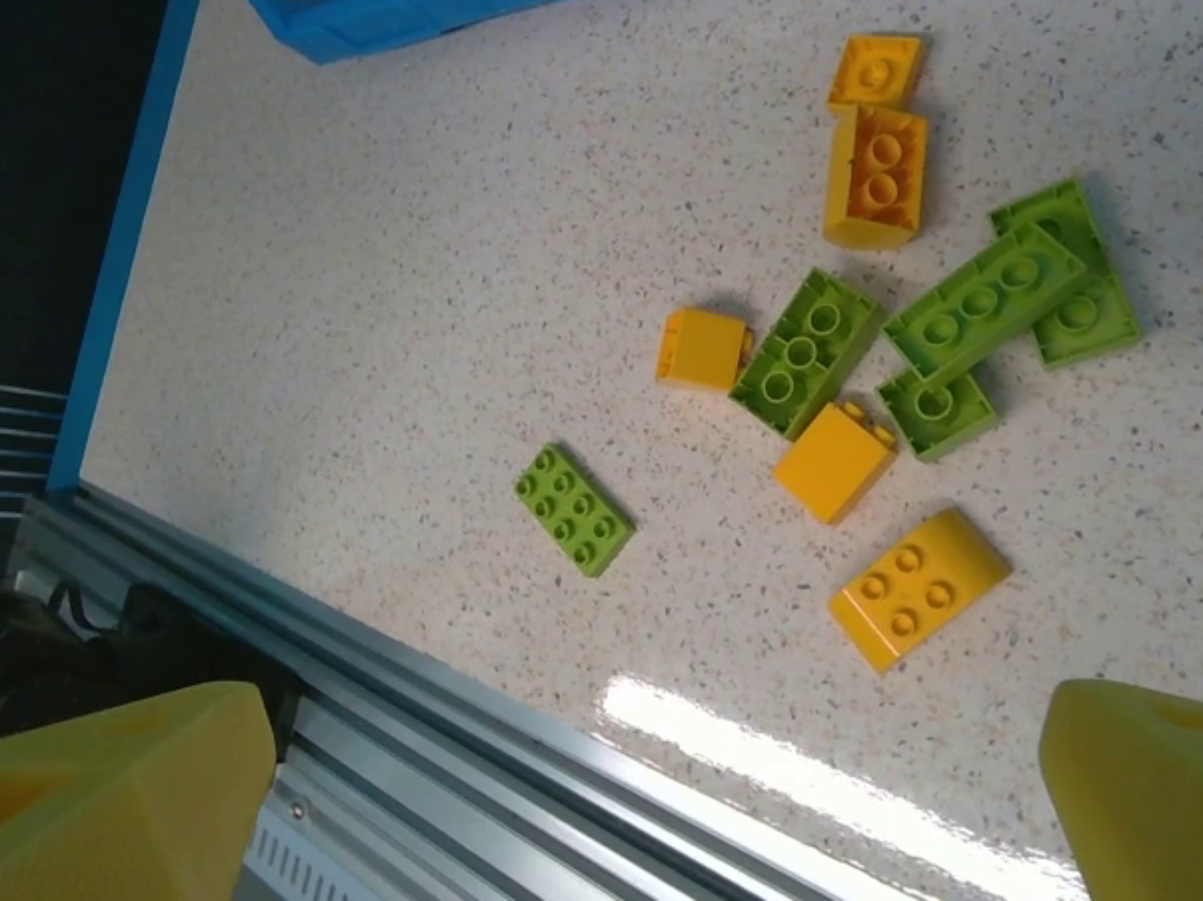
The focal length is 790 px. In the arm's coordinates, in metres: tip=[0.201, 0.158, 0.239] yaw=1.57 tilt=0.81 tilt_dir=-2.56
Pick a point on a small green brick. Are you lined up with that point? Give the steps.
Small green brick: pixel (940, 416)
Spot straight below the gripper: (966, 624)
Offset right in the image ≈ 0.001 m
Offset up in the image ≈ 0.074 m
Image right, in the arm's axes = (cos(yaw), sin(yaw)) = (cos(1.57), sin(1.57)) = (0.001, 1.000)
Image up, in the arm's axes = (-sin(yaw), cos(yaw)) = (-1.000, 0.001)
Move = offset right × image right + offset up × image up = 0.001 × (0.001, 1.000) + 0.074 × (-1.000, 0.001) = (-0.074, 0.001) m
Goal = tip + move = (0.201, 0.158) + (-0.074, 0.001) = (0.127, 0.159) m
Length of the move = √((-0.074)² + 0.001²) = 0.074 m
Lined up (within 0.02 m)? 0.074 ≥ 0.02, so no
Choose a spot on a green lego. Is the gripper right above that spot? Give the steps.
Green lego: pixel (1024, 276)
Spot straight below the gripper: (966, 624)
Offset right in the image ≈ 0.033 m
Offset up in the image ≈ 0.120 m
Image right, in the arm's axes = (cos(yaw), sin(yaw)) = (cos(1.57), sin(1.57)) = (0.001, 1.000)
Image up, in the arm's axes = (-sin(yaw), cos(yaw)) = (-1.000, 0.001)
Move = offset right × image right + offset up × image up = 0.033 × (0.001, 1.000) + 0.120 × (-1.000, 0.001) = (-0.120, 0.033) m
Goal = tip + move = (0.201, 0.158) + (-0.120, 0.033) = (0.081, 0.191) m
Length of the move = √((-0.120)² + 0.033²) = 0.124 m
Lined up (within 0.02 m)? 0.124 ≥ 0.02, so no
